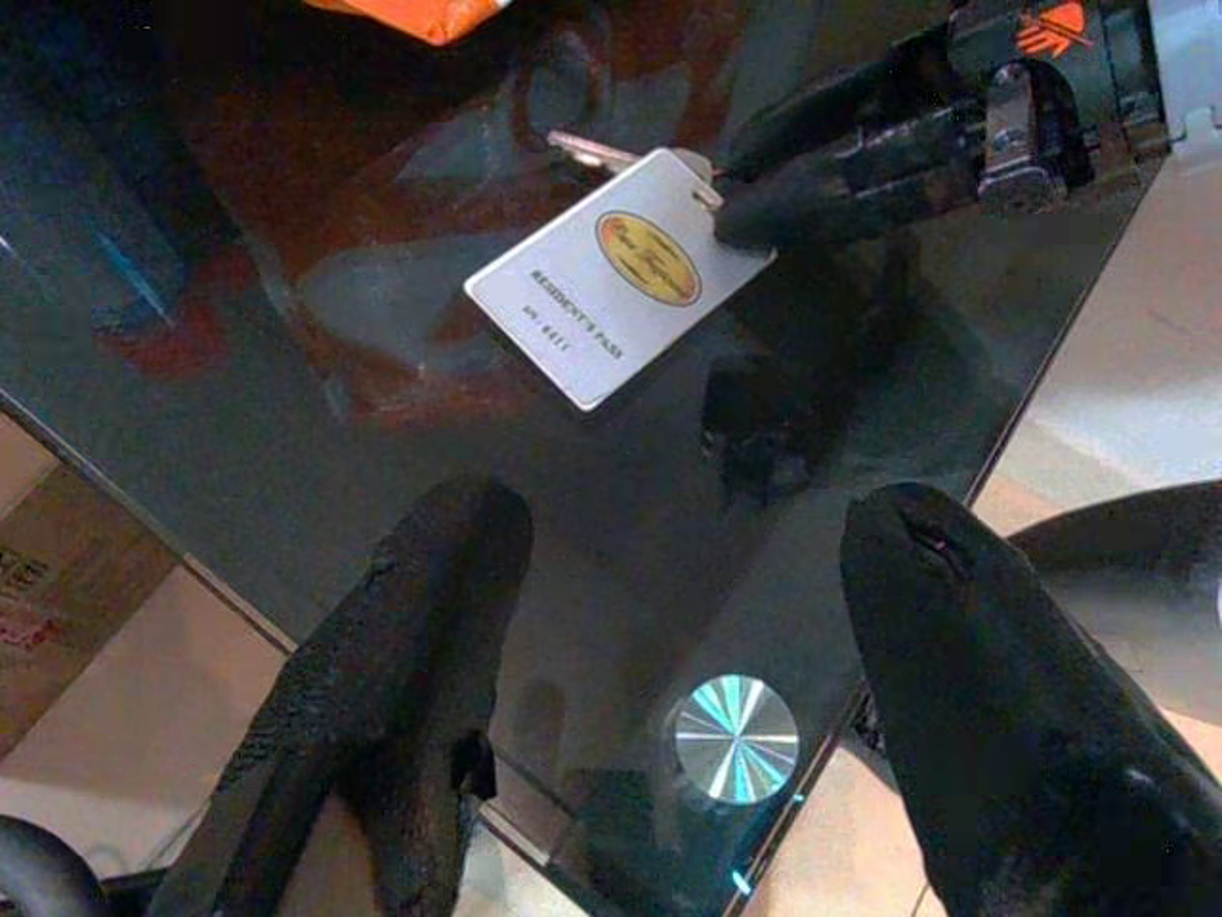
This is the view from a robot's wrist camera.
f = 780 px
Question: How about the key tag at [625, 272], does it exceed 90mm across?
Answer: No

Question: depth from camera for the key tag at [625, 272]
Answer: 242mm or so.

